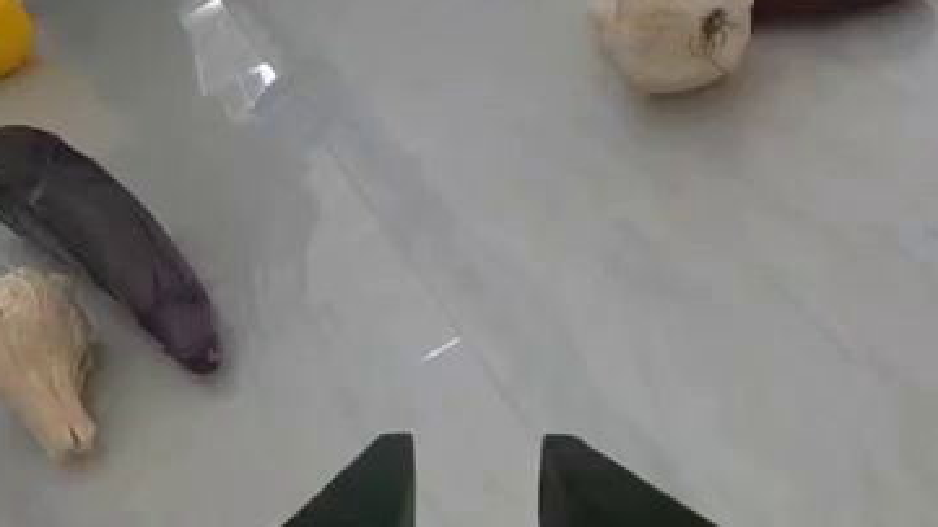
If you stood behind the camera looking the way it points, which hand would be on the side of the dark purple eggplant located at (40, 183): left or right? Left
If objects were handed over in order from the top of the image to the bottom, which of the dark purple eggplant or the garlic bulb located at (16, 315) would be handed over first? The dark purple eggplant
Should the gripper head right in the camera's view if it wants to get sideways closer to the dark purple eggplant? No
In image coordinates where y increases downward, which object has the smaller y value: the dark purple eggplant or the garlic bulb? The dark purple eggplant
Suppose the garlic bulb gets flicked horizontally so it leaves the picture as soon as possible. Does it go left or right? Left
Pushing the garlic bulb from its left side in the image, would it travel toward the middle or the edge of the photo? The middle
